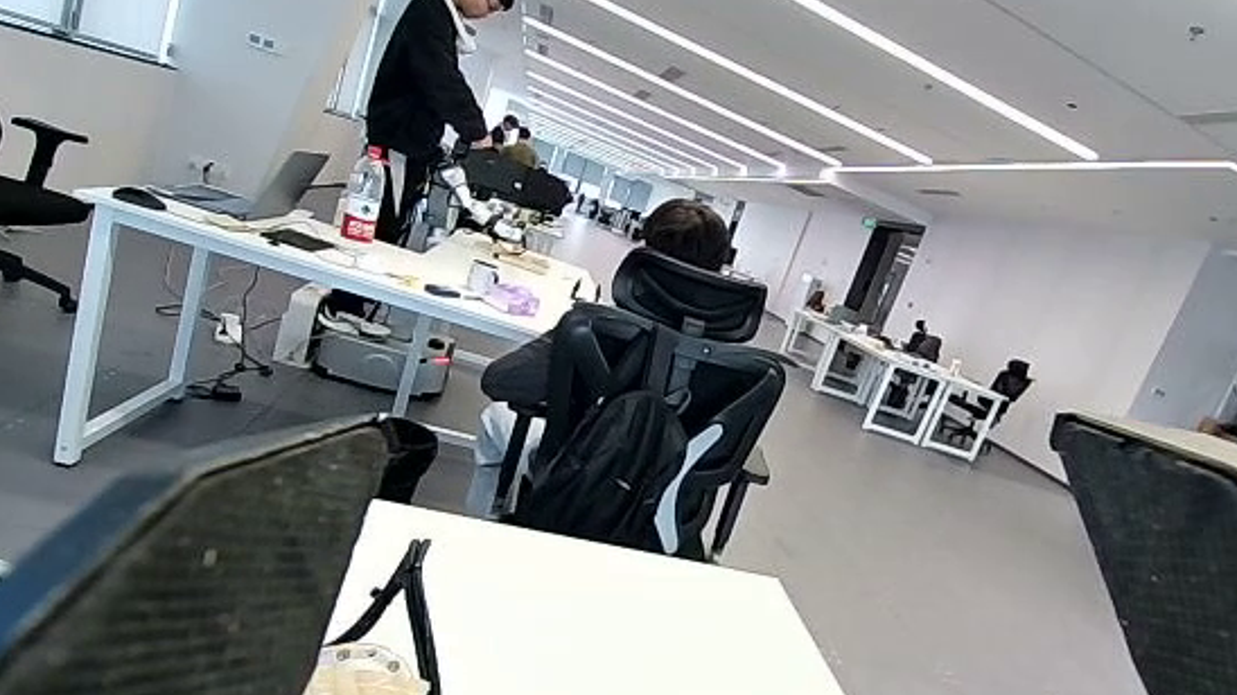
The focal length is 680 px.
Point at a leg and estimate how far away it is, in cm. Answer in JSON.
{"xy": [75, 389], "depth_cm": 176.1}
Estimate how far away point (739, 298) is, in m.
1.38
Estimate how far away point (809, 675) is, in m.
0.79
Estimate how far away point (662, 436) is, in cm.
132.7
